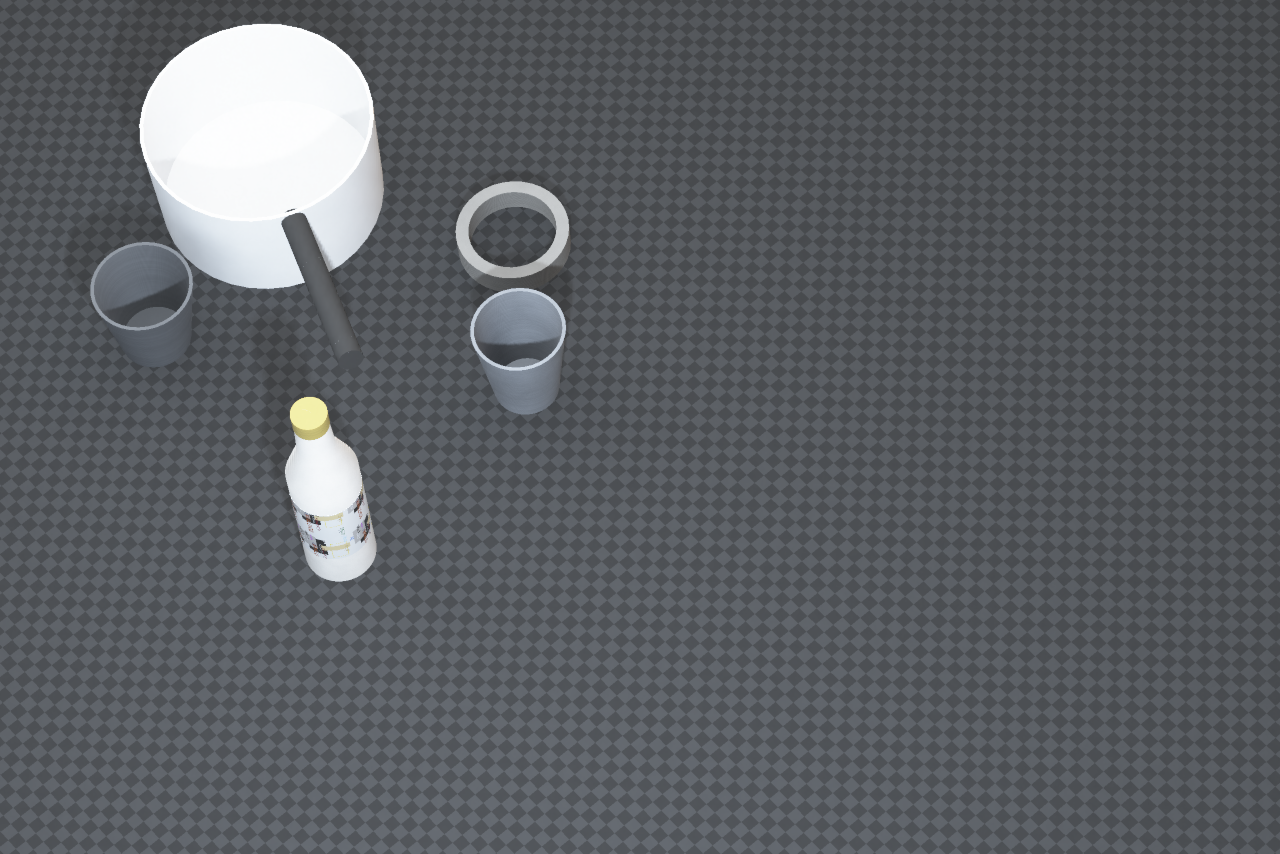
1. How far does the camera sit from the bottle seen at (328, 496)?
about 3.75m
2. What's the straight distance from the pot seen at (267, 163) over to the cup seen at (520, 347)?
about 0.30m
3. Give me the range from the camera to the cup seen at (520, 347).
about 3.96m
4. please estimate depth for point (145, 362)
about 3.98m
